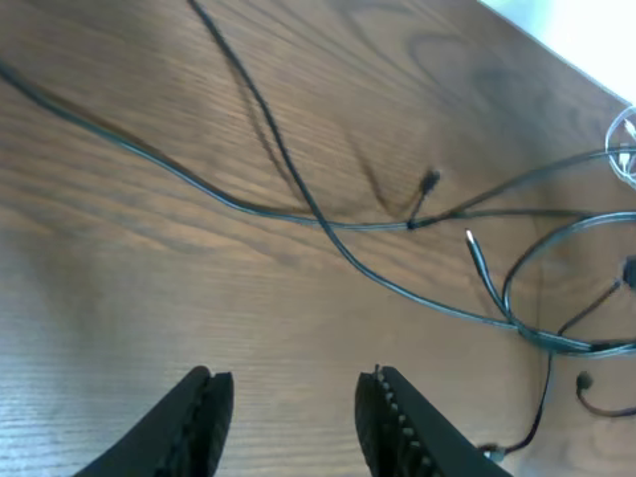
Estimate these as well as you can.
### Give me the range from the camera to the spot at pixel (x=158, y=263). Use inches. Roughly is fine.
It's roughly 12 inches from the lens.

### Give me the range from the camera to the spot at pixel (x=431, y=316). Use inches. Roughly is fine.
It's roughly 18 inches from the lens.

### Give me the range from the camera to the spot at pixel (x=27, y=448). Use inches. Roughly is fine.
It's roughly 10 inches from the lens.

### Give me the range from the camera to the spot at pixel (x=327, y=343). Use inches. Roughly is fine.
It's roughly 15 inches from the lens.

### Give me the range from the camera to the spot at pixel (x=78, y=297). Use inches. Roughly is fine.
It's roughly 10 inches from the lens.

